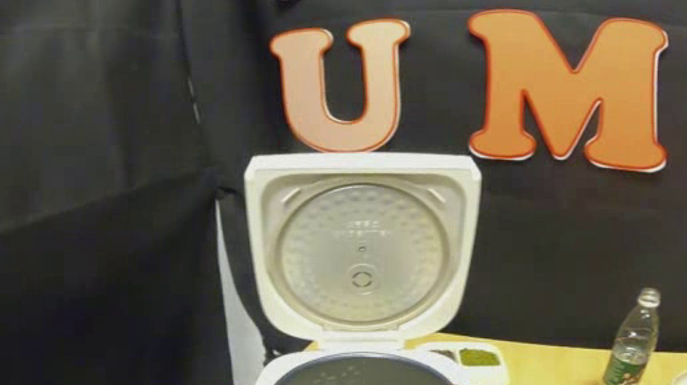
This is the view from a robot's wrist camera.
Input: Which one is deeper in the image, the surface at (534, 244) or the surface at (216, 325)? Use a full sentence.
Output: Comparing the surface at (534, 244) and the surface at (216, 325), the more distant object is the surface at (216, 325).
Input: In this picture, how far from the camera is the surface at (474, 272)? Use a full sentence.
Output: The camera sees the surface at (474, 272) at a depth of 78.3 centimeters.
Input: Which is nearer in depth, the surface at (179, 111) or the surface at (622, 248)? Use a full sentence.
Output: The nearer to the camera, of the surface at (179, 111) and the surface at (622, 248), is the surface at (622, 248).
